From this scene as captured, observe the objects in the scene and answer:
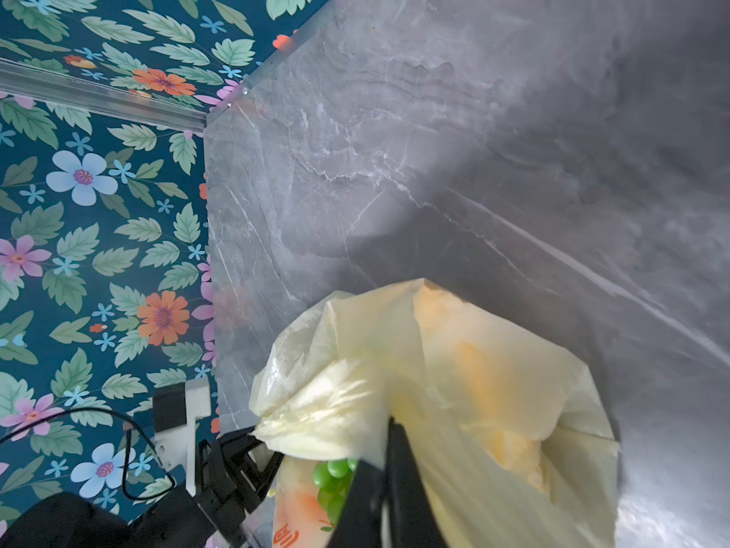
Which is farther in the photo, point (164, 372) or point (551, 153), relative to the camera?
point (164, 372)

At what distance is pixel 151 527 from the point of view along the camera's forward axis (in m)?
0.29

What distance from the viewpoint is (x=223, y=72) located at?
48.6 centimetres

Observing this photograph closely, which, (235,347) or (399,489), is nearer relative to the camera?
(399,489)

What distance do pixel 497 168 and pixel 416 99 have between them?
91mm

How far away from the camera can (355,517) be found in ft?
0.21

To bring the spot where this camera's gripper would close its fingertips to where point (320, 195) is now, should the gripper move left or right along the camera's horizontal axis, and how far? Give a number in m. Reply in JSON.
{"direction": "left", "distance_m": 0.053}

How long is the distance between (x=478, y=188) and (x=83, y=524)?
38.5 centimetres

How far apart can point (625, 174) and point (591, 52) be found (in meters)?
0.06

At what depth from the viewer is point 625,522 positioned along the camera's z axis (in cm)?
15.8

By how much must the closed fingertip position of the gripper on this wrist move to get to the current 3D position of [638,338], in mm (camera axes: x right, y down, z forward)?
(133, -17, 52)

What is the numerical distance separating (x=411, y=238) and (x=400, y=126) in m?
0.09

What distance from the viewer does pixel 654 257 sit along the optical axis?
0.14m

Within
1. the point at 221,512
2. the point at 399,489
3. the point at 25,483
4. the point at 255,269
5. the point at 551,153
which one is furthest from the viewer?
the point at 25,483

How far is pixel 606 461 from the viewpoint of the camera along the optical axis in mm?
155

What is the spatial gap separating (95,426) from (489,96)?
31.96 inches

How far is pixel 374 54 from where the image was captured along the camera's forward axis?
267 millimetres

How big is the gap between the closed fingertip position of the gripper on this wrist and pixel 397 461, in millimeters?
18

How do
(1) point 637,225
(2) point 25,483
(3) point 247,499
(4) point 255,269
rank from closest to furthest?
1. (1) point 637,225
2. (3) point 247,499
3. (4) point 255,269
4. (2) point 25,483

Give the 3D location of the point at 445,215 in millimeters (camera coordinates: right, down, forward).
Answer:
(61, -42, 226)

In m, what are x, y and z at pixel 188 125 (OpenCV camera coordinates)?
(-0.364, -0.289, 0.649)

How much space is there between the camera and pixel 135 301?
2.091 ft

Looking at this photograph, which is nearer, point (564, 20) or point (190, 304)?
point (564, 20)

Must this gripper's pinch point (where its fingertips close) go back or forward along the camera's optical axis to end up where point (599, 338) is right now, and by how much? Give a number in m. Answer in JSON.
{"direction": "forward", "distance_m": 0.064}

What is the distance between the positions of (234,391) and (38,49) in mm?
558

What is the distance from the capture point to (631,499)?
155 millimetres

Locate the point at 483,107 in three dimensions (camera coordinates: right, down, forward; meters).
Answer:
(0.080, -0.105, 0.198)
